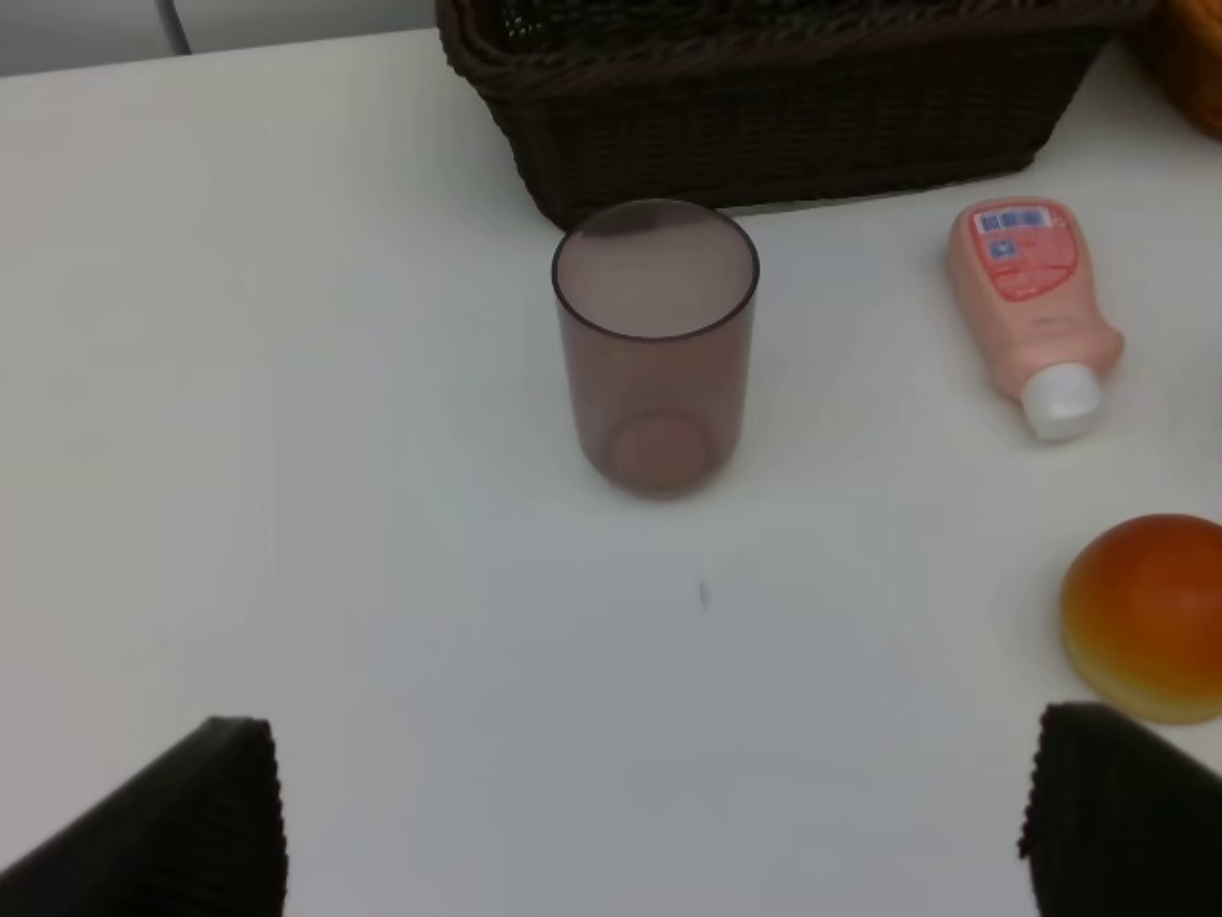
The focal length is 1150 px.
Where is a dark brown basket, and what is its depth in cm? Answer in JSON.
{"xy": [764, 96], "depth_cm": 46.7}
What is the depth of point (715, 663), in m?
0.393
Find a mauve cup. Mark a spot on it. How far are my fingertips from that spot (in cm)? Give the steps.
Where the fingertips would meet: pixel (652, 748), depth ≈ 12.4 cm
Mauve cup: pixel (655, 348), depth ≈ 35.9 cm
Ahead = object depth − fingertip depth = 35.9 − 12.4 = 23.5 cm
Right of the fingertips ≈ 0.7 cm
Down from the fingertips ≈ -6.6 cm
Straight-line distance = √(ahead² + right² + down²) = √(23.5² + 0.7² + (-6.6)²) = 24.4 cm
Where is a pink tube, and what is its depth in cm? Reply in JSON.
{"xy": [1033, 306], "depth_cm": 44.4}
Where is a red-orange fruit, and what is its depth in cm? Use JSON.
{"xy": [1152, 614], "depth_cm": 35.0}
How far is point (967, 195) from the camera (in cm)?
53.4
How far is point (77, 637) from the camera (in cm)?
40.6
